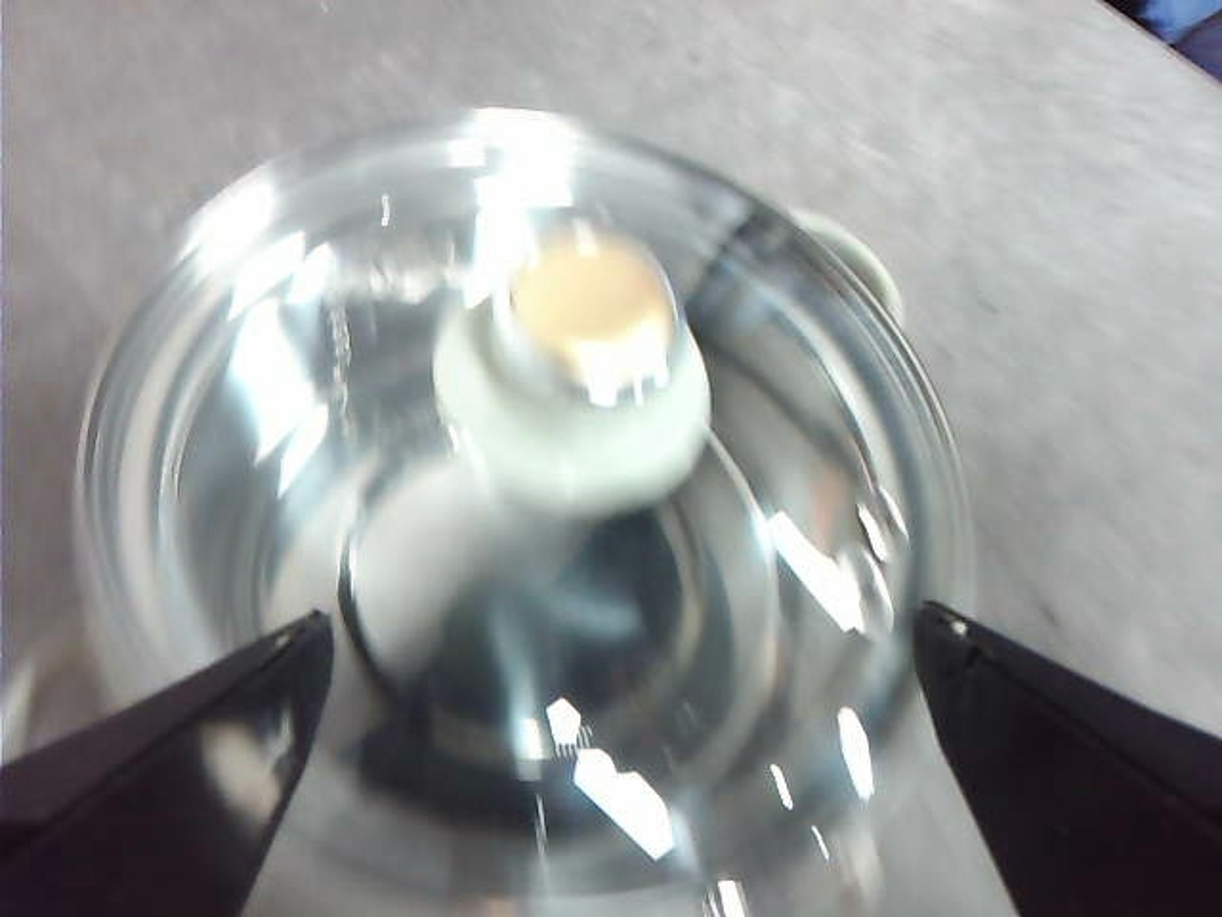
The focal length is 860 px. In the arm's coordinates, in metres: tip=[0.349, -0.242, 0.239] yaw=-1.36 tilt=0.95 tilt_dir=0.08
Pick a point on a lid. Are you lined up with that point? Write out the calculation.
Lid: pixel (499, 390)
Spot straight below the gripper: (521, 868)
Offset right in the image ≈ -0.023 m
Offset up in the image ≈ 0.074 m
Image right, in the arm's axes = (cos(yaw), sin(yaw)) = (cos(-1.36), sin(-1.36)) = (0.209, -0.978)
Image up, in the arm's axes = (-sin(yaw), cos(yaw)) = (0.978, 0.209)
Move = offset right * image right + offset up * image up = -0.023 * (0.209, -0.978) + 0.074 * (0.978, 0.209) = (0.068, 0.038) m
Goal = tip + move = (0.349, -0.242) + (0.068, 0.038) = (0.417, -0.204) m
Length of the move = sqrt(0.068^2 + 0.038^2) = 0.078 m
Lined up (within 0.02 m)? 0.078 >= 0.02, so no
